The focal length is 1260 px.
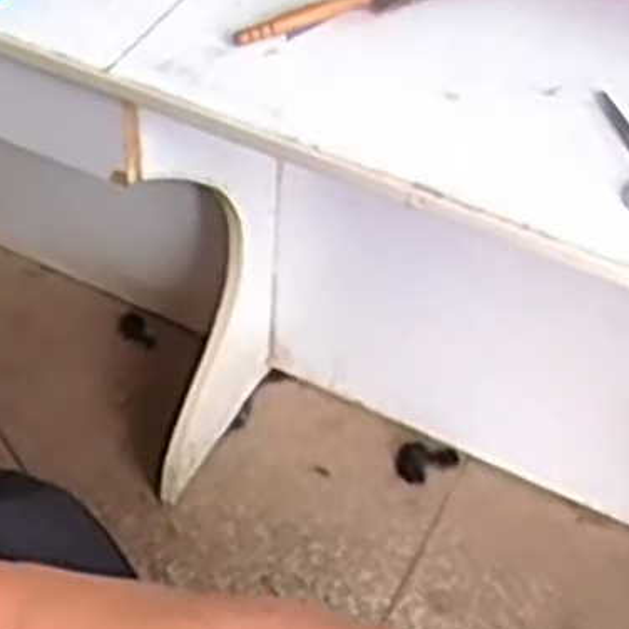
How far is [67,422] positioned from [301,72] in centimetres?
88.4

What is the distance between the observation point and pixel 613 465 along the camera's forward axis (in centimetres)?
161.3

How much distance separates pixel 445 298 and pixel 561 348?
14.5cm

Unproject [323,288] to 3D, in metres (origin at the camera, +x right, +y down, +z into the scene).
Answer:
(0.011, -0.034, 1.610)

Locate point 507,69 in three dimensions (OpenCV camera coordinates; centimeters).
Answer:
(16.3, -20.7, 106.1)

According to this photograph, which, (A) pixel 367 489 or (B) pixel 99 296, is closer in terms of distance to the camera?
(A) pixel 367 489

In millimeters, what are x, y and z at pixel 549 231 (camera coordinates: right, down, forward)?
(173, -62, 941)

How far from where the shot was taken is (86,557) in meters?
1.086

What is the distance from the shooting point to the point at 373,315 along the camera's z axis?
5.287 feet

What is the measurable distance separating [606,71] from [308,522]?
79.5 cm

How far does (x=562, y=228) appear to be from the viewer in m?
0.944

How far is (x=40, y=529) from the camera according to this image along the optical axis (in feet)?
3.391

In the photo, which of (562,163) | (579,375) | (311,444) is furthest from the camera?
(311,444)

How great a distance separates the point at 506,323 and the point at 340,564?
371 mm

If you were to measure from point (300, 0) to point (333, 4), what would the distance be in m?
0.034

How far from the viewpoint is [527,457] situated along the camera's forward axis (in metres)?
1.674

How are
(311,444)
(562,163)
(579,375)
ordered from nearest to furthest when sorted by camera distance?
(562,163) → (579,375) → (311,444)

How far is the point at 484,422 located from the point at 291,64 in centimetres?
75.2

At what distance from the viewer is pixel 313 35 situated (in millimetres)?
1075

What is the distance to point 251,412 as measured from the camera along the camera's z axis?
173.3 centimetres

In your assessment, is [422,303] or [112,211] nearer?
[422,303]

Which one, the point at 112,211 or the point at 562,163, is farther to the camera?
the point at 112,211

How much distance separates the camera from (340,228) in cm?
151.1
